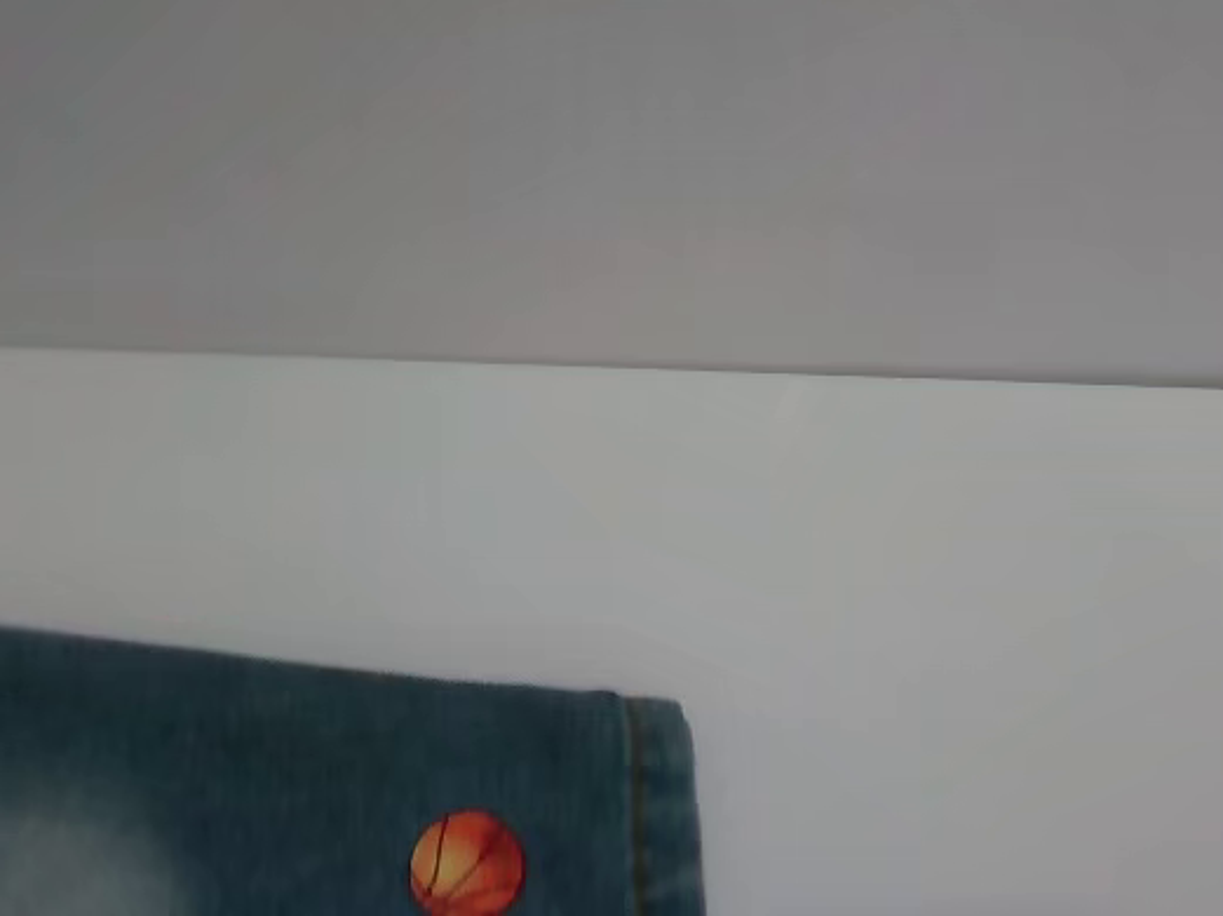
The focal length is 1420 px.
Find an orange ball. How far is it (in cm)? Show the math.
Position in the image: (465, 863)
Edge pixels: (411, 861), (522, 861)
Apparent size = 522 - 411 = 111 px
Actual size ~ 2.6 cm
Depth = focal length * actual size / apparent size = 1420 * 2.6 / 111 = 33.3 cm
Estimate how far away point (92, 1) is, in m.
0.358
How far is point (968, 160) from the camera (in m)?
0.415
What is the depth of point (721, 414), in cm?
46.5
